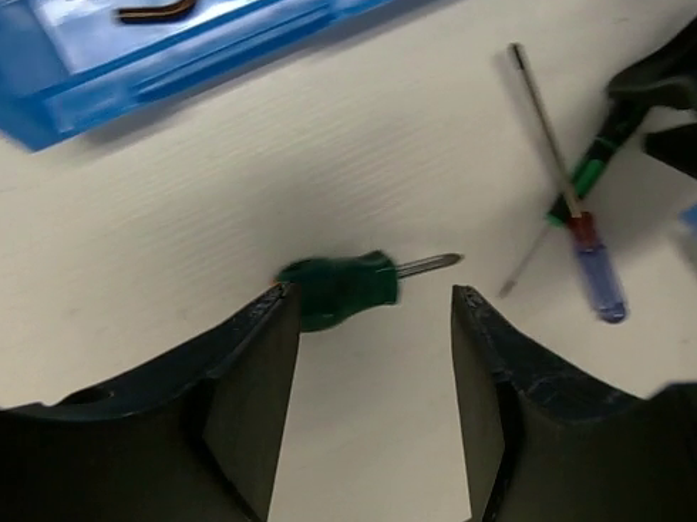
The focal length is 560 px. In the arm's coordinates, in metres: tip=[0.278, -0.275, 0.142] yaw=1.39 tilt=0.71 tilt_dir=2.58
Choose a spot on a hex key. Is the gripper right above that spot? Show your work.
Hex key: at (171, 12)
Spot straight below the gripper: (304, 209)
Gap right in the picture ≈ -0.052 m
Gap up in the picture ≈ 0.087 m
Picture right, in the arm's axes = (cos(yaw), sin(yaw)) = (cos(1.39), sin(1.39)) = (0.180, 0.984)
Picture up, in the arm's axes = (-sin(yaw), cos(yaw)) = (-0.984, 0.180)
Move = gap right × picture right + gap up × picture up = -0.052 × (0.180, 0.984) + 0.087 × (-0.984, 0.180) = (-0.095, -0.036) m
Target = tip + move = (0.278, -0.275) + (-0.095, -0.036) = (0.183, -0.311) m
Length of the move = √((-0.095)² + (-0.036)²) = 0.102 m
Lined up (within 0.02 m)? 0.102 ≥ 0.02, so no
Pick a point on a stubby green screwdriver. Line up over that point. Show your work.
Stubby green screwdriver: at (342, 286)
Spot straight below the gripper: (304, 209)
Gap right in the picture ≈ 0.013 m
Gap up in the picture ≈ -0.033 m
Picture right, in the arm's axes = (cos(yaw), sin(yaw)) = (cos(1.39), sin(1.39)) = (0.180, 0.984)
Picture up, in the arm's axes = (-sin(yaw), cos(yaw)) = (-0.984, 0.180)
Move = gap right × picture right + gap up × picture up = 0.013 × (0.180, 0.984) + (-0.033) × (-0.984, 0.180) = (0.035, 0.007) m
Target = tip + move = (0.278, -0.275) + (0.035, 0.007) = (0.313, -0.268) m
Length of the move = √(0.035² + 0.007²) = 0.036 m
Already lined up (within 0.02 m)? 0.036 ≥ 0.02, so no
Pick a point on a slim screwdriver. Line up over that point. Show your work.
Slim screwdriver: at (605, 292)
Spot straight below the gripper: (304, 209)
Gap right in the picture ≈ 0.164 m
Gap up in the picture ≈ -0.054 m
Picture right, in the arm's axes = (cos(yaw), sin(yaw)) = (cos(1.39), sin(1.39)) = (0.180, 0.984)
Picture up, in the arm's axes = (-sin(yaw), cos(yaw)) = (-0.984, 0.180)
Move = gap right × picture right + gap up × picture up = 0.164 × (0.180, 0.984) + (-0.054) × (-0.984, 0.180) = (0.083, 0.152) m
Target = tip + move = (0.278, -0.275) + (0.083, 0.152) = (0.361, -0.123) m
Length of the move = √(0.083² + 0.152²) = 0.173 m
Already lined up (within 0.02 m)? 0.173 ≥ 0.02, so no
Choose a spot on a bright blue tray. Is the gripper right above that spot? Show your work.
Bright blue tray: at (44, 64)
Spot straight below the gripper: (304, 209)
Gap right in the picture ≈ -0.096 m
Gap up in the picture ≈ 0.065 m
Picture right, in the arm's axes = (cos(yaw), sin(yaw)) = (cos(1.39), sin(1.39)) = (0.180, 0.984)
Picture up, in the arm's axes = (-sin(yaw), cos(yaw)) = (-0.984, 0.180)
Move = gap right × picture right + gap up × picture up = -0.096 × (0.180, 0.984) + 0.065 × (-0.984, 0.180) = (-0.081, -0.083) m
Target = tip + move = (0.278, -0.275) + (-0.081, -0.083) = (0.197, -0.358) m
Length of the move = √((-0.081)² + (-0.083)²) = 0.116 m
Lined up (within 0.02 m)? 0.116 ≥ 0.02, so no
